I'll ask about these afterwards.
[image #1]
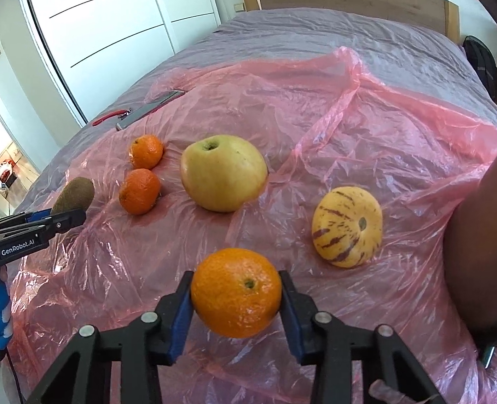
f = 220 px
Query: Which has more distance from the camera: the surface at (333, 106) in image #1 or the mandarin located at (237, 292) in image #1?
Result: The surface at (333, 106) in image #1, it's more distant.
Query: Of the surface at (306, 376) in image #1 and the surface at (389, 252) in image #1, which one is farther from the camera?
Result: The surface at (389, 252) in image #1 is further.
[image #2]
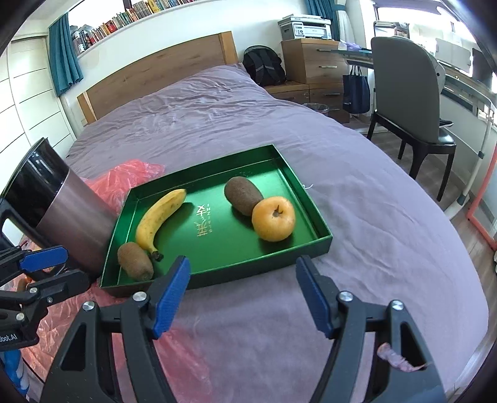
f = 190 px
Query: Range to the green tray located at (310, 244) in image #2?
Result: Its depth is about 18.3 centimeters.
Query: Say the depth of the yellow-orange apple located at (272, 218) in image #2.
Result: It's about 21.0 centimeters away.
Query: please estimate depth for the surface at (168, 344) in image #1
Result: Roughly 6.1 centimeters from the viewpoint.
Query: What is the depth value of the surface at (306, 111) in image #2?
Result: It's 57.2 centimeters away.
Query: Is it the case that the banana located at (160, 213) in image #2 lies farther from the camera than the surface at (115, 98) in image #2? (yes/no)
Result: no
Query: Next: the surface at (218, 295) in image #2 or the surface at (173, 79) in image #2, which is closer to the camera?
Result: It looks like the surface at (218, 295) in image #2 is nearer.
